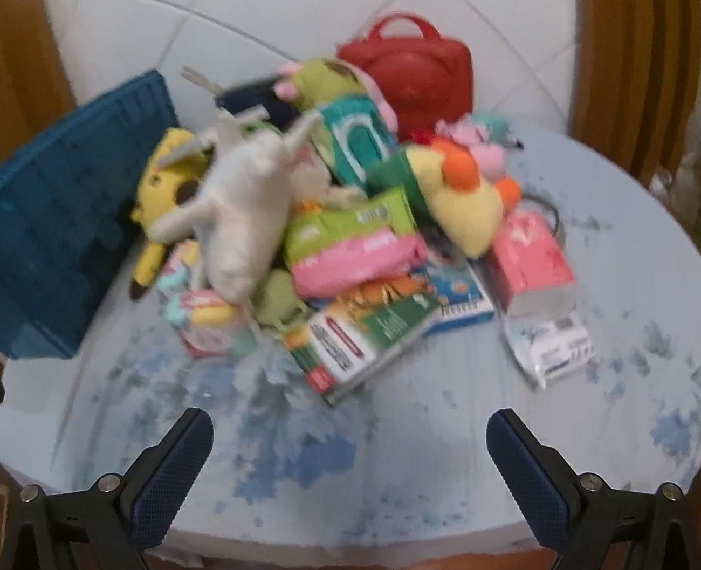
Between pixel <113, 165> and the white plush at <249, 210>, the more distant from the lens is pixel <113, 165>.
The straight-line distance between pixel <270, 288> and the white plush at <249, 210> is 95 millimeters.
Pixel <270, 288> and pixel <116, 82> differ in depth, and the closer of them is pixel <270, 288>.
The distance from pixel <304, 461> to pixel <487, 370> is 195 millimeters.
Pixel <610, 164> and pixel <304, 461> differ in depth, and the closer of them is pixel <304, 461>.
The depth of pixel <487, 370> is 301 millimeters.
